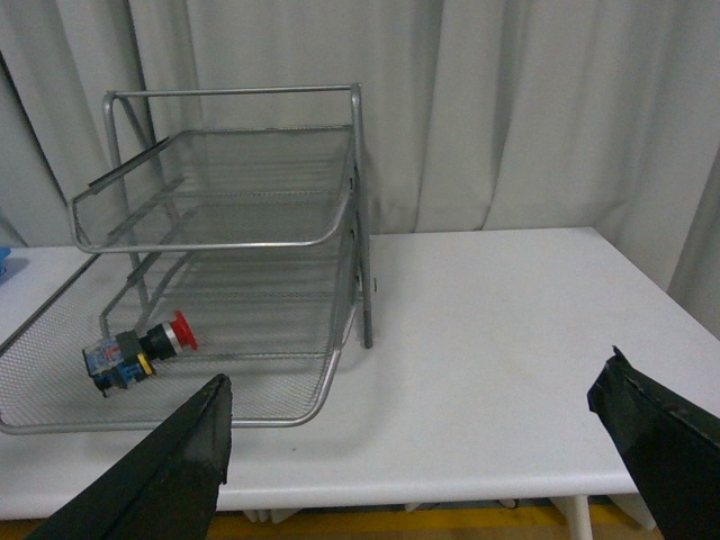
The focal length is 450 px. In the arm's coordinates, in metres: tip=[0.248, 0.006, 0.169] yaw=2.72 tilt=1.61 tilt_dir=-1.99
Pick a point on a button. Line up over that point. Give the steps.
Button: pixel (136, 352)
Spot straight below the gripper: below the image
Offset right in the image: about -0.186 m
Offset up in the image: about 0.197 m
Image right, in the arm's axes = (cos(yaw), sin(yaw)) = (cos(2.72), sin(2.72)) = (-0.912, 0.409)
Image up, in the arm's axes = (-sin(yaw), cos(yaw)) = (-0.409, -0.912)
Move = offset right * image right + offset up * image up = -0.186 * (-0.912, 0.409) + 0.197 * (-0.409, -0.912) = (0.089, -0.256) m
New position = tip + move = (0.248, 0.006) + (0.089, -0.256) = (0.337, -0.250) m
Distance to move = sqrt(0.089^2 + (-0.256)^2) = 0.271 m
Lined up before the move (within 0.02 m)? 0.271 >= 0.02, so no
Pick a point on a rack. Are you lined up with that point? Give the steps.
Rack: pixel (339, 231)
Spot straight below the gripper: below the image
Offset right in the image: about -0.031 m
Offset up in the image: about 0.284 m
Image right, in the arm's axes = (cos(yaw), sin(yaw)) = (cos(2.72), sin(2.72)) = (-0.912, 0.409)
Image up, in the arm's axes = (-sin(yaw), cos(yaw)) = (-0.409, -0.912)
Move = offset right * image right + offset up * image up = -0.031 * (-0.912, 0.409) + 0.284 * (-0.409, -0.912) = (-0.088, -0.272) m
New position = tip + move = (0.248, 0.006) + (-0.088, -0.272) = (0.160, -0.266) m
Distance to move = sqrt((-0.088)^2 + (-0.272)^2) = 0.286 m
Lined up (within 0.02 m)? 0.286 >= 0.02, so no
